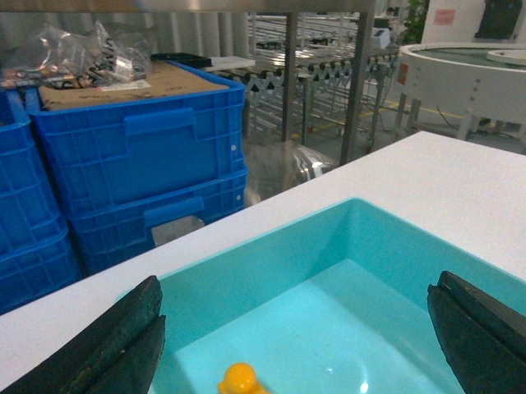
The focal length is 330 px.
Input: L/R offset to the orange-yellow brick at (241,379) from the tips?
A: 1.2 inches right B: 1.2 inches left
Output: B
Input: Would the hand remain short of the blue box at (271,263) following a 4 inches forward move along its axis?
A: No B: Yes
Output: B
Input: How far is it, along the gripper's heading, from the fingertips to the orange-yellow brick at (241,379)?
A: 3.3 inches B: 6.3 inches C: 12.3 inches
Output: A
Input: Up or down from the gripper's aim in the wrist cam: how far to the orange-yellow brick at (241,379)?
A: 7.3 inches up B: 7.3 inches down
Output: B
Input: To get my fingers lined up with the blue box at (271,263), which way and how far do I move sideways (inches)?
Output: 0.2 inches left
